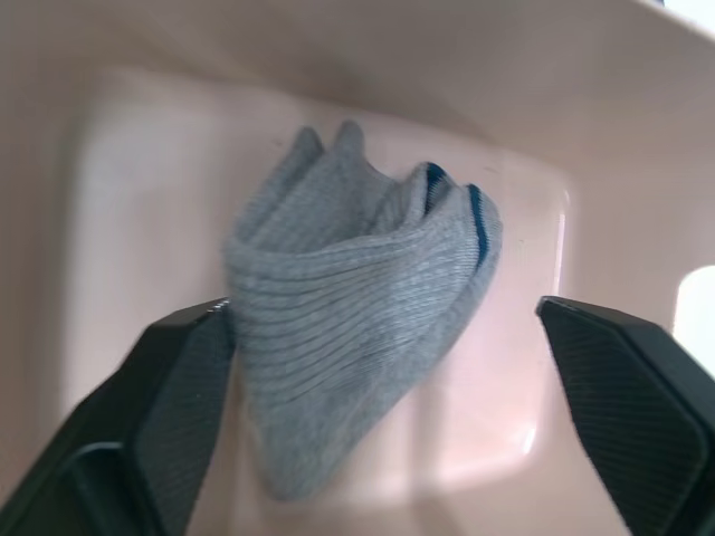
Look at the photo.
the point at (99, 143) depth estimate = 12.5 centimetres.
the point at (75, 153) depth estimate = 12.2 centimetres.
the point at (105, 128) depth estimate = 12.5 centimetres.
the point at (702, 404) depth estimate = 6.0 centimetres.
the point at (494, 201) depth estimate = 19.8 centimetres.
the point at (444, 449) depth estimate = 20.4 centimetres.
